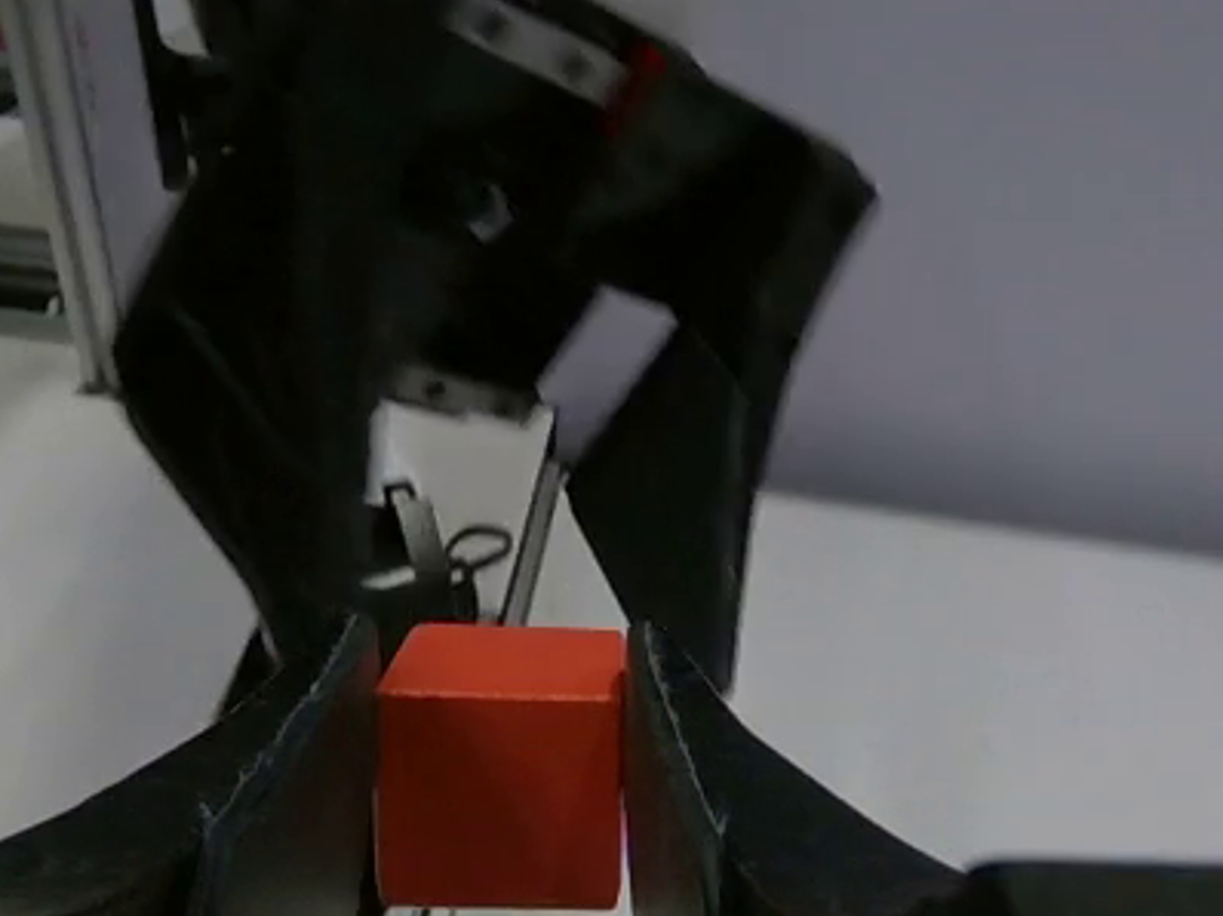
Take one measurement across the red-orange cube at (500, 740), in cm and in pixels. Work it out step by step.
Actual span ≈ 3.4 cm
Edges: (500, 628), (500, 905)
Span in pixels = 905 − 628 = 277 px
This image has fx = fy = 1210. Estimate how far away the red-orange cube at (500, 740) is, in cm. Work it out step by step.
Distance from the camera = focal length × actual span ÷ span in pixels = 1210 × 3.4 ÷ 277 = 14.9 cm
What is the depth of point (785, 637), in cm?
67.4
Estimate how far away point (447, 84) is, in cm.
21.9
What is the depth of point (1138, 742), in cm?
62.6
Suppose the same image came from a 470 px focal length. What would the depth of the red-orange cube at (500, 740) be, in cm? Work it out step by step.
Distance from the camera = focal length × actual span ÷ span in pixels = 470 × 3.4 ÷ 277 = 5.8 cm
